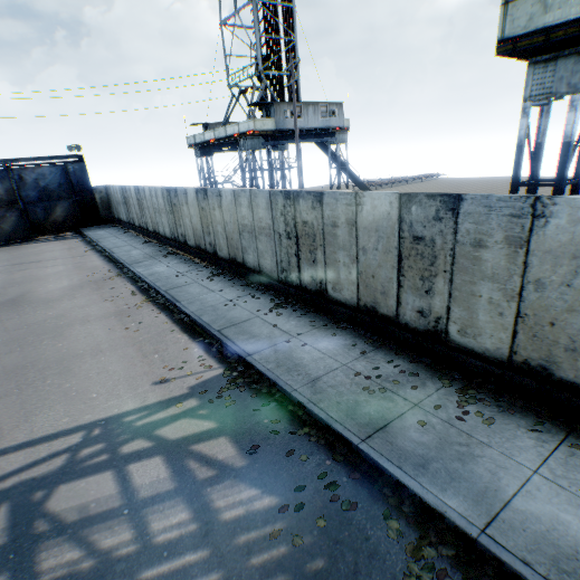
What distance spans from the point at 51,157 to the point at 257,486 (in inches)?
1384

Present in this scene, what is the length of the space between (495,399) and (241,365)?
17.3 ft

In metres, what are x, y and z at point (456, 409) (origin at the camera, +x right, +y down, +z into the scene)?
(2.90, 2.09, 6.15)

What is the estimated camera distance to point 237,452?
19.4ft

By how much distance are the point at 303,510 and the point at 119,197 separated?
1185 inches

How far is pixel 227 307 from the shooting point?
11.5 m

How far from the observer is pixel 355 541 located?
14.2 feet

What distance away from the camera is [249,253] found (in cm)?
1331

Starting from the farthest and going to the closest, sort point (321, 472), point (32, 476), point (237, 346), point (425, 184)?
point (425, 184)
point (237, 346)
point (32, 476)
point (321, 472)

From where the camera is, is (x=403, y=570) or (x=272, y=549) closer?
(x=403, y=570)

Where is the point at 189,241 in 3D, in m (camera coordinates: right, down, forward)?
(-5.14, -2.43, 18.38)

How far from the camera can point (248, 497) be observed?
16.6 feet

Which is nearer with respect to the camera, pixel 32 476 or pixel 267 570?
pixel 267 570

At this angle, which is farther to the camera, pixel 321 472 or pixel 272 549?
pixel 321 472

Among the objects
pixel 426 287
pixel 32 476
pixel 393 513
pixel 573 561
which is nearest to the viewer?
pixel 573 561

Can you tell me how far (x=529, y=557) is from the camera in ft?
12.6

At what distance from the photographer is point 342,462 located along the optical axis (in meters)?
5.52

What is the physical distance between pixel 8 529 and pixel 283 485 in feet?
12.9

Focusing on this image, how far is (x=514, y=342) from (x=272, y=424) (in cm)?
450

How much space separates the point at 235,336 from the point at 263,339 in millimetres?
809

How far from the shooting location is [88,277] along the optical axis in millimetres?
17220

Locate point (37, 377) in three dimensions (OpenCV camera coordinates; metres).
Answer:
(-6.28, 2.18, 8.78)

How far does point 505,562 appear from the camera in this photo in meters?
3.83
